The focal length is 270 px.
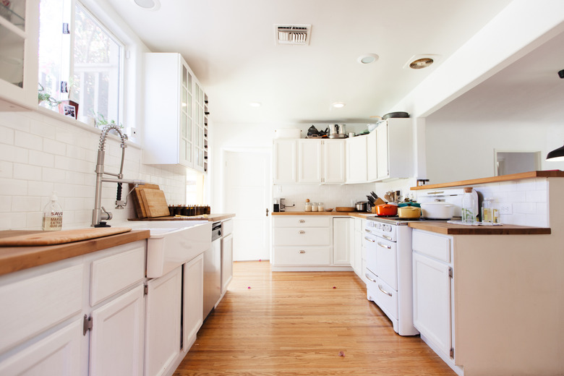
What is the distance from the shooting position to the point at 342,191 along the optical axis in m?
4.86

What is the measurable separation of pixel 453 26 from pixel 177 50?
8.03 feet

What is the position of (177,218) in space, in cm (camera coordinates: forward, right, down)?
(230, -89, 26)

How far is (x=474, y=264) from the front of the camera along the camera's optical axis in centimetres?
164

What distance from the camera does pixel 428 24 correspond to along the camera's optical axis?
86.1 inches

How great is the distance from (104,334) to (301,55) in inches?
104

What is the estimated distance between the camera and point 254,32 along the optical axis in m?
2.32

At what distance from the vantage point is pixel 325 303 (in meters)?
2.86

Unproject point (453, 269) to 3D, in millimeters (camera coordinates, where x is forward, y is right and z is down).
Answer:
(1643, 1041, 495)

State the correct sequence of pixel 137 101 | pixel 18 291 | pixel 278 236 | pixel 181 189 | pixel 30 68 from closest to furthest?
pixel 18 291
pixel 30 68
pixel 137 101
pixel 181 189
pixel 278 236

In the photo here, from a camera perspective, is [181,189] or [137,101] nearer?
[137,101]

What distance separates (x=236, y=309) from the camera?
2695 millimetres

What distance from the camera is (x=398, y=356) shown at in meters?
1.87

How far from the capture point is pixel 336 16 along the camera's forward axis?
2117mm

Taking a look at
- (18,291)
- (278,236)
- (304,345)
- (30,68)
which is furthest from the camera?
(278,236)

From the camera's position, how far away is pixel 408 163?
11.3 ft

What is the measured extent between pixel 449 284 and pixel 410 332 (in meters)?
0.75

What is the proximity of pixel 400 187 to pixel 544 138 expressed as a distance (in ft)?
12.2

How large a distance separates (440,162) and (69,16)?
5635 millimetres

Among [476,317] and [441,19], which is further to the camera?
[441,19]

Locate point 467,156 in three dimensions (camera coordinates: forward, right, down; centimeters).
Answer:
(519, 357, -61)

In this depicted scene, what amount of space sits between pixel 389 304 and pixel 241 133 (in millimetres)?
3679

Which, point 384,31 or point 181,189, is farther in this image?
point 181,189
